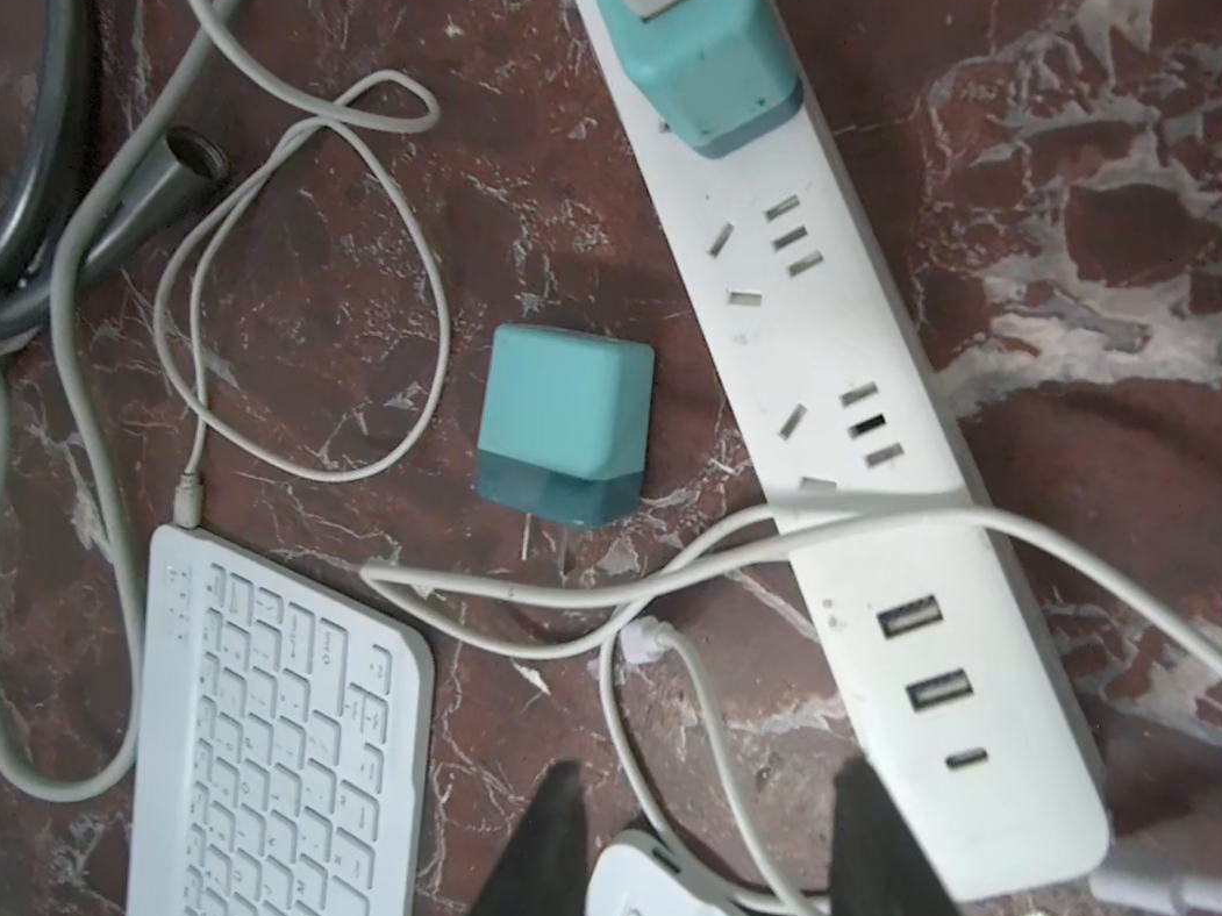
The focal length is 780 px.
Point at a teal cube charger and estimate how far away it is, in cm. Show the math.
Position in the image: (572, 386)
Opposite edges: (481, 415), (647, 438)
Size in the image = sqrt((647 - 481)^2 + (438 - 415)^2) = 168 px
Actual size: about 4.5 cm
Distance from the camera = focal length * actual size / size in the image = 780 * 4.5 / 168 = 20.9 cm
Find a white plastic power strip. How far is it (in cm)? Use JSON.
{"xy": [959, 701], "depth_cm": 15.5}
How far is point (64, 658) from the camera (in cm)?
36.0
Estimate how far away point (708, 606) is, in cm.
21.2
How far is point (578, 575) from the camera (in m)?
0.231
